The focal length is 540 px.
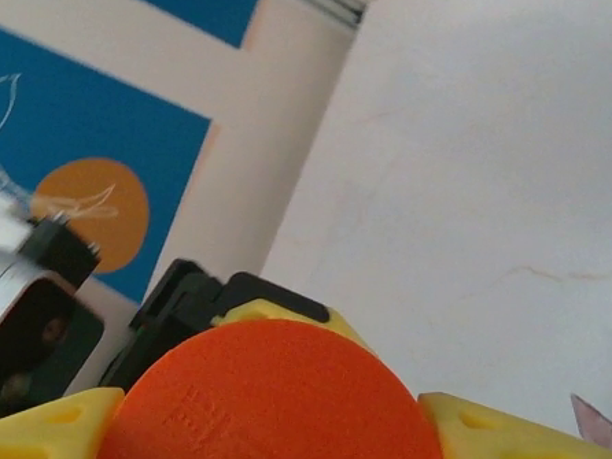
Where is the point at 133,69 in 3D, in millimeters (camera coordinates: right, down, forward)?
(-233, -217, 712)

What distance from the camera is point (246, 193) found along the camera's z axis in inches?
32.11

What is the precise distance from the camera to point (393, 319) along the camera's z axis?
506mm

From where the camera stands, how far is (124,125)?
0.719 meters

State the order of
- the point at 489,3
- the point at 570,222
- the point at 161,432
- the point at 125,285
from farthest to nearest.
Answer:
the point at 125,285
the point at 489,3
the point at 570,222
the point at 161,432

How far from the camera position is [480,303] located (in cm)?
42.9

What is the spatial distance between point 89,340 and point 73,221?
1.985 ft

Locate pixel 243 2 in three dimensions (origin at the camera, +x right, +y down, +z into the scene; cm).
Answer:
(-8.9, -32.5, 76.0)

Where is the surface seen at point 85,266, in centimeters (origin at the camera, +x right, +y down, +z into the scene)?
(-7.0, 1.2, 16.7)

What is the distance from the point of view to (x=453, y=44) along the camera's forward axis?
1.862 feet

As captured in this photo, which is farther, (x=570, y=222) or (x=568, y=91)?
(x=568, y=91)

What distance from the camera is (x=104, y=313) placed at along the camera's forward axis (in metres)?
0.186

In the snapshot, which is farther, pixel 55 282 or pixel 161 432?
pixel 55 282

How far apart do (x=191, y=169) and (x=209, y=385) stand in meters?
0.721

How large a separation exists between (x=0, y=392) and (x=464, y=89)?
0.489 meters

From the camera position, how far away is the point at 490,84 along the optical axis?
0.502m

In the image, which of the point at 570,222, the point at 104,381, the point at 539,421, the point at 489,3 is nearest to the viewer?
the point at 104,381

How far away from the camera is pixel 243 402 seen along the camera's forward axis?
0.075 meters

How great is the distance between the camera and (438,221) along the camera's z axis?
19.64 inches

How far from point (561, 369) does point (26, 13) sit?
2.259ft

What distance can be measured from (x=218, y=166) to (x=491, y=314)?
48.5 centimetres

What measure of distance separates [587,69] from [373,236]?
0.246 meters

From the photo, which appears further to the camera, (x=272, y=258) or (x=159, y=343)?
(x=272, y=258)
